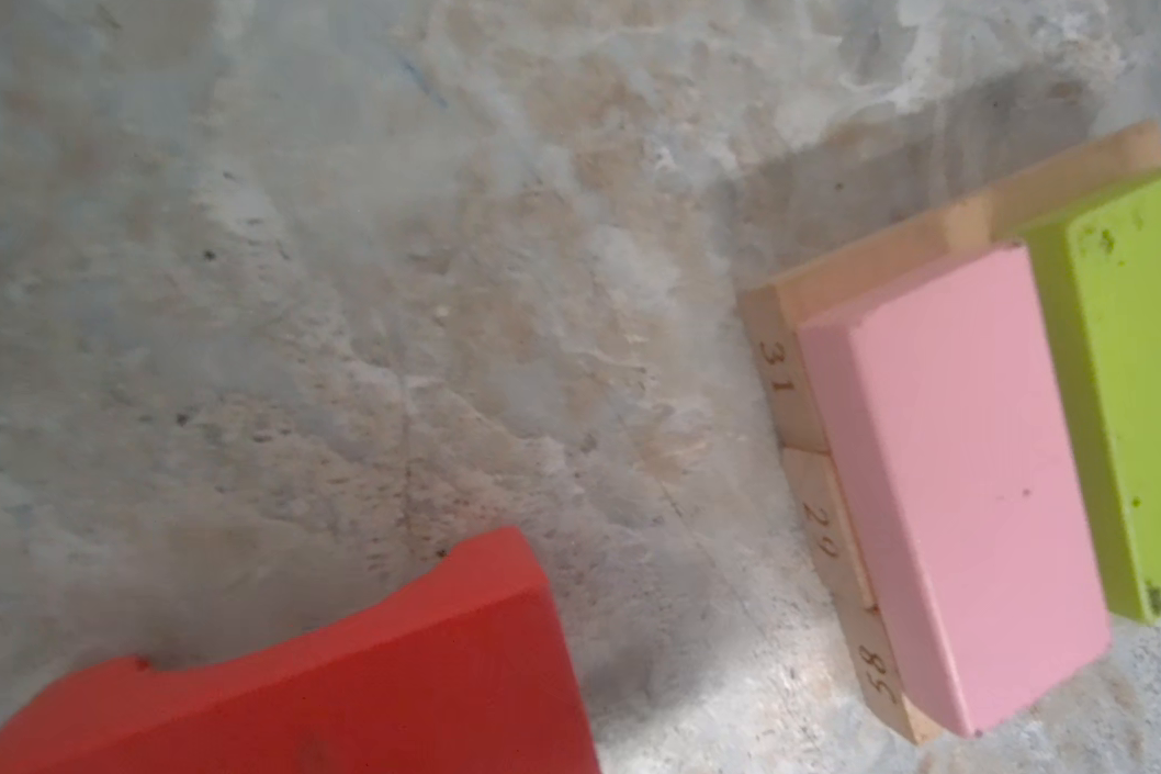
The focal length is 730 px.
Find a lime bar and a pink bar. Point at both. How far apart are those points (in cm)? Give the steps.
Lime bar: pixel (1135, 253), depth ≈ 10.5 cm
Pink bar: pixel (930, 358), depth ≈ 9.6 cm
Difference in the image plane ≈ 3.6 cm
Depth difference = 10.5 - 9.6 = 0.9 cm
Straight-line distance = √(difference in the image plane² + depth difference²) = √(3.6² + 0.9²) = 3.7 cm
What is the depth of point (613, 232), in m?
0.11
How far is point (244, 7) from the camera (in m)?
0.09
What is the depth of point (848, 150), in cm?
12.0
